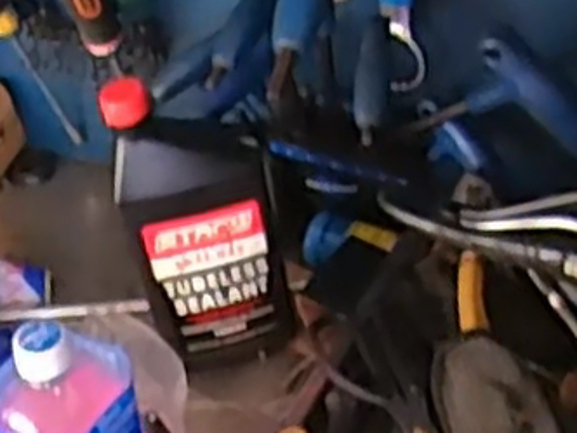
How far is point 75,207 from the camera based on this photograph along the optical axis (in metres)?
1.082

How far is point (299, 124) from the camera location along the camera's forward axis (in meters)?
0.881

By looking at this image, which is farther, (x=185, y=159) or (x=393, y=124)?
(x=393, y=124)

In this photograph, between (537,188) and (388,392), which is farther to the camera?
(537,188)

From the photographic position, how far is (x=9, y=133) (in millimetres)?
1049

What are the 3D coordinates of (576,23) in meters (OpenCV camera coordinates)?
(0.196, -0.131, 0.752)

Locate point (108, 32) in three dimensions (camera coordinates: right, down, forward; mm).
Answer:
(-147, -150, 896)

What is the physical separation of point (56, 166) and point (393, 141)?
367mm

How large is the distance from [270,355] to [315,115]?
19.1cm

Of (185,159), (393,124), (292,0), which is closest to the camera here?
(292,0)

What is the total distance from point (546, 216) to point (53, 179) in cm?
55.5

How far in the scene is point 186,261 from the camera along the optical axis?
80.0cm

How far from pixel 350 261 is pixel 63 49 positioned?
0.325m

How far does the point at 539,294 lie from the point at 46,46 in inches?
19.44

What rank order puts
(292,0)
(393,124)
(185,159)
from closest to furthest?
(292,0) → (185,159) → (393,124)

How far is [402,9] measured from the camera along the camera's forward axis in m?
0.795

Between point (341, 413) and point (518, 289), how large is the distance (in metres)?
0.142

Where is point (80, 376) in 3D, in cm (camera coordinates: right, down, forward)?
(-12.2, 9.4, 66.3)

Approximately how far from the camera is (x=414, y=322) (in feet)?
2.481

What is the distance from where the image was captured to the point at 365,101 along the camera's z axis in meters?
0.728

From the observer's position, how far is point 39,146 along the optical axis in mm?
1063

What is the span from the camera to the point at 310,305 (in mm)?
847

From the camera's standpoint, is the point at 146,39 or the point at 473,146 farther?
the point at 146,39
